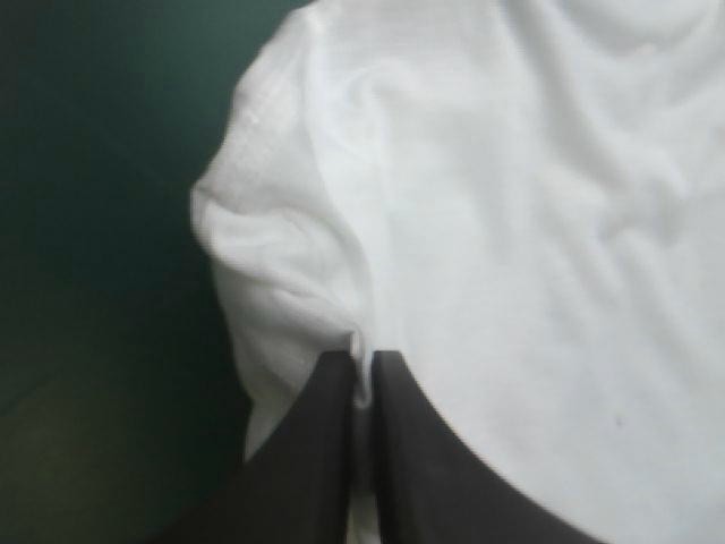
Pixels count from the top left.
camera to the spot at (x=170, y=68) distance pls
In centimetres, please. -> Roughly 19.7 cm from the viewpoint.
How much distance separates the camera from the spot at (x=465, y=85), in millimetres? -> Looks like 208 mm.
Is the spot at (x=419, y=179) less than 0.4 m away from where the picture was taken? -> Yes
